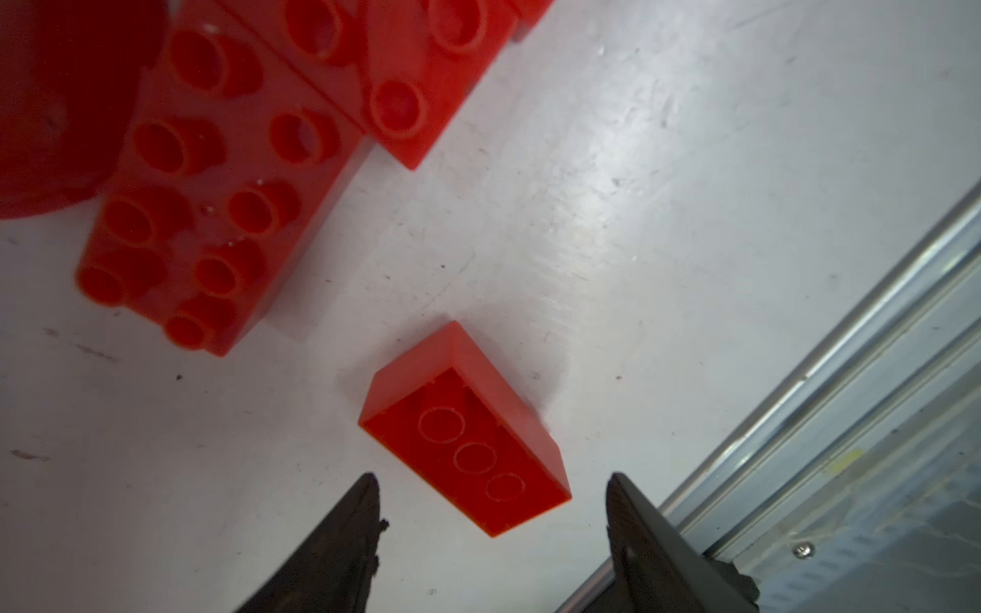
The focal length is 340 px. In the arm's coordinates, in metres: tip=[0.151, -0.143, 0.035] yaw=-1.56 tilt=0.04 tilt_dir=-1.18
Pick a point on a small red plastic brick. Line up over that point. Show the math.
Small red plastic brick: at (466, 424)
Where the gripper would land: (487, 475)
Gap right in the picture: about -0.006 m
Gap up in the picture: about 0.018 m
Picture right, in the arm's axes = (cos(yaw), sin(yaw)) = (cos(-1.56), sin(-1.56)) = (0.011, -1.000)
Picture up, in the arm's axes = (-sin(yaw), cos(yaw)) = (1.000, 0.011)
Move = gap right * picture right + gap up * picture up = -0.006 * (0.011, -1.000) + 0.018 * (1.000, 0.011) = (0.018, 0.006) m
Goal = tip + move = (0.151, -0.143) + (0.018, 0.006) = (0.169, -0.137) m
Length of the move = sqrt(0.018^2 + 0.006^2) = 0.019 m
Lined up before moving (within 0.02 m)? 0.019 < 0.02, so yes
